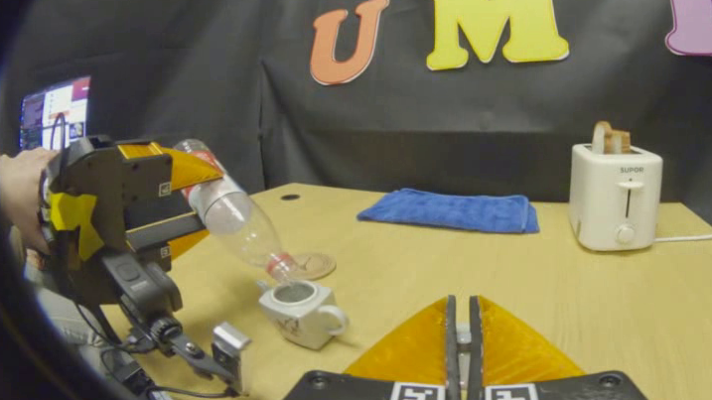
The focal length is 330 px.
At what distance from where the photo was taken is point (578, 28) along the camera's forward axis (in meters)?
0.41

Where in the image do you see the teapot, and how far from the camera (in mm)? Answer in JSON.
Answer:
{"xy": [303, 311], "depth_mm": 262}

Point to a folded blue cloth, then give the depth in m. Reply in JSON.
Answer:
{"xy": [449, 209], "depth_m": 0.615}

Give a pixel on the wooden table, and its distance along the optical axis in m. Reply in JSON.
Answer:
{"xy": [672, 311], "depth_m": 0.184}

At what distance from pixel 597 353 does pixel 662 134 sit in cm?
50.2

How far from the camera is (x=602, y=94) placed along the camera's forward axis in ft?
1.39

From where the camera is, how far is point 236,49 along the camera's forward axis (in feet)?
3.68

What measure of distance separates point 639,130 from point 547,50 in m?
0.27

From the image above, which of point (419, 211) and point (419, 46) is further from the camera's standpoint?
point (419, 46)

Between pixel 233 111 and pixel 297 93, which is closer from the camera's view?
pixel 297 93

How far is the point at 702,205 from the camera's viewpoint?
13.22 inches

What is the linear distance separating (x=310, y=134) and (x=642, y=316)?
3.401 feet

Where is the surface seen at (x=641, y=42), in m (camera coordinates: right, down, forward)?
(0.490, -0.321, 0.318)

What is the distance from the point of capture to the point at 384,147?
0.85m

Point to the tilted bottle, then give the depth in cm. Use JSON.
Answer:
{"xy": [235, 216], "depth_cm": 28.1}

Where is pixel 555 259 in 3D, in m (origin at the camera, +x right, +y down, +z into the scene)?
(0.271, 0.106, 0.374)

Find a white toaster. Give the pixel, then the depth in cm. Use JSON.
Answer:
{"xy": [616, 197], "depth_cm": 31.2}

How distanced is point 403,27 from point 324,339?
2.791ft

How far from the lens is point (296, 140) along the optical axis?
1.13 m

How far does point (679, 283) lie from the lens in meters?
0.22

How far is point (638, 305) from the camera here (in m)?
0.22

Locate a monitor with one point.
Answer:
(55, 112)

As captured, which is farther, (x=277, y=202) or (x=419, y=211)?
(x=277, y=202)
